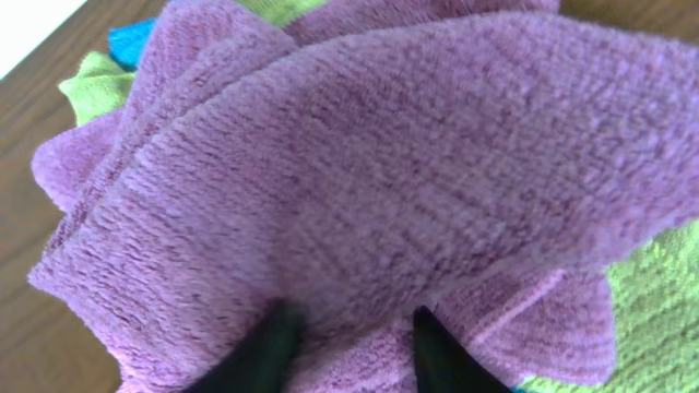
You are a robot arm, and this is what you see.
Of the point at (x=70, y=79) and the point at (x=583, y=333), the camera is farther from the point at (x=70, y=79).
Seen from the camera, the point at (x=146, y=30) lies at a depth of 20 centimeters.
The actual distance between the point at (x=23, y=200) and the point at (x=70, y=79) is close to 8 centimeters.
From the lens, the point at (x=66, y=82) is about 20 centimeters away.
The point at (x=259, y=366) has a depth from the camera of 7 centimeters.
